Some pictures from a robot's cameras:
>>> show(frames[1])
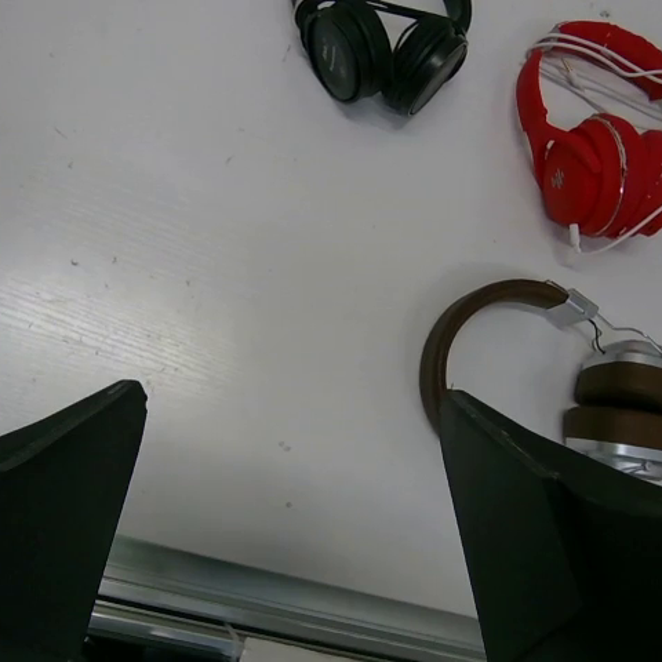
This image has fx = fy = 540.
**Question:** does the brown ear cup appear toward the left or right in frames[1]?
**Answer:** right

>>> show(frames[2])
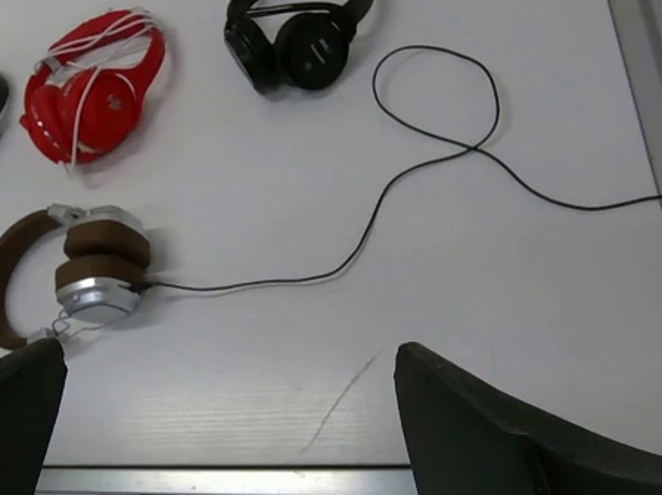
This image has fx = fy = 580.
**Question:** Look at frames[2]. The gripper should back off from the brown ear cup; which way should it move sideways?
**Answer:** right

